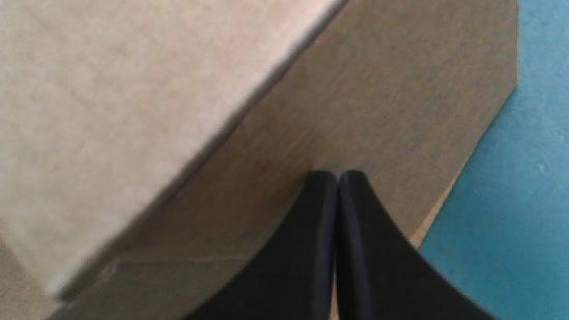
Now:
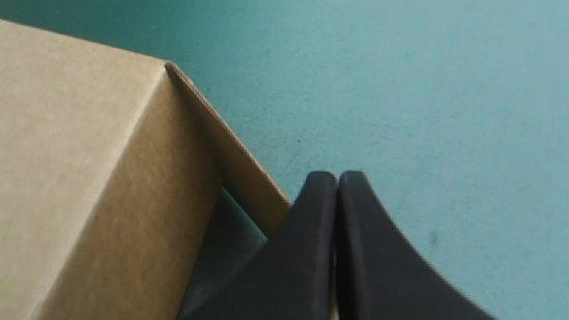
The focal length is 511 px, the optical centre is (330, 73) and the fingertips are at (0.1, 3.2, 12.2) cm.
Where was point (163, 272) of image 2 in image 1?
[421, 143]
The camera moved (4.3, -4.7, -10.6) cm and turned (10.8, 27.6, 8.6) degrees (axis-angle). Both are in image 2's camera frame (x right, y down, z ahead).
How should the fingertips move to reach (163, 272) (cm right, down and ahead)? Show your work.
Same point in image 1: (421, 143)
Lens distortion: small
With the camera's turn undone = (421, 143) rotated by (-10.8, -27.6, -8.6) degrees = (186, 254)
Disparity in x = 186 - 163 = 23 px
Pixels from centre = 186 - 330 = -144 px
Depth = (focal length * move right - pixels from centre * move ahead) / disparity = (511 * 4.3 - (-144) * (-10.6)) / 23 = (2197.3 - 1526.4) / 23 = 670.9 / 23 = 29.2 cm
Right of the camera ≈ -9.4 cm
Down from the camera ≈ 11.2 cm
Offset = (right, down, depth) - fingertips = (-9.4, 11.2, 29.2) - (0.1, 3.2, 12.2) = (-9.5, 8.0, 17.0) cm
Is that point where the fingertips would close? no
